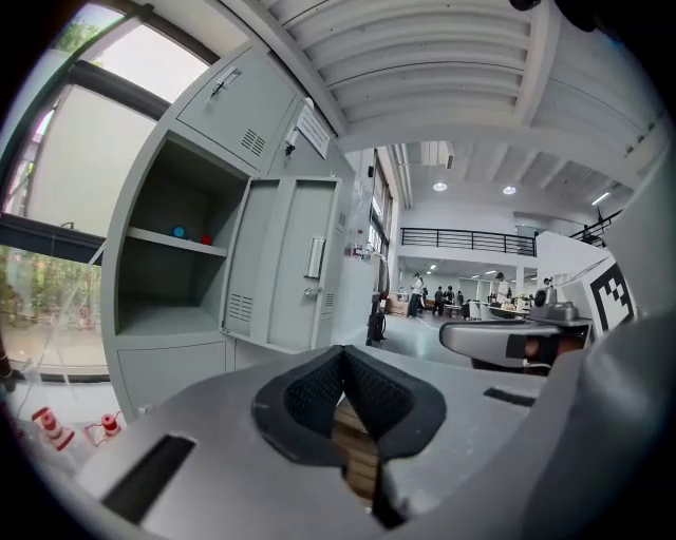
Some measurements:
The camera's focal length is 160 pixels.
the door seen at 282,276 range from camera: 35 cm.
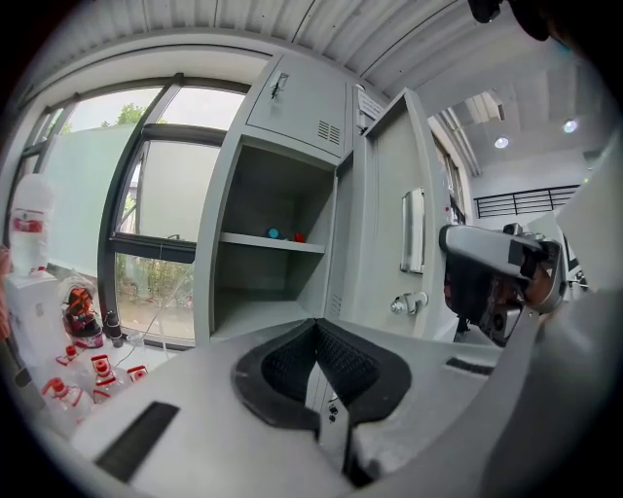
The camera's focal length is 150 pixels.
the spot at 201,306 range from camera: 22 cm.
